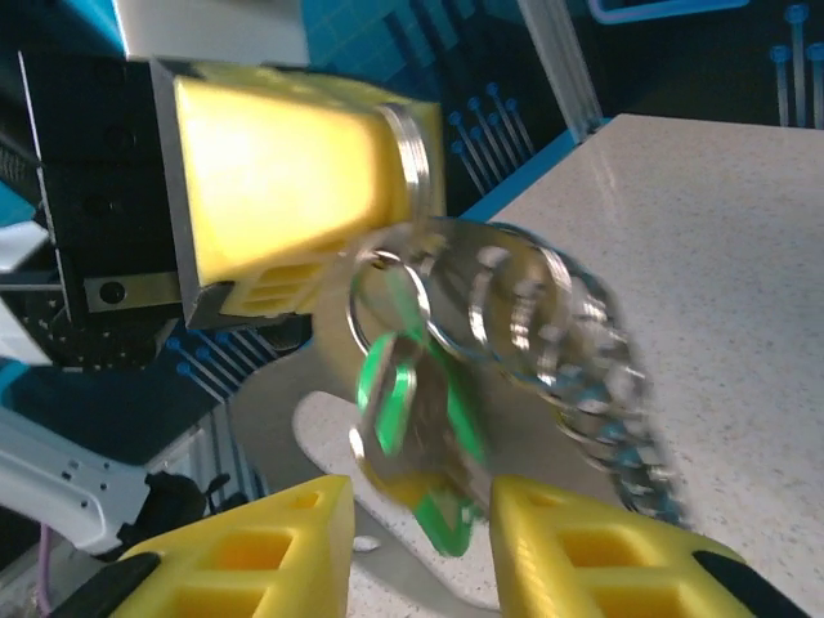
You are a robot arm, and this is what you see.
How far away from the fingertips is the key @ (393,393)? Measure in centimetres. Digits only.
2.8

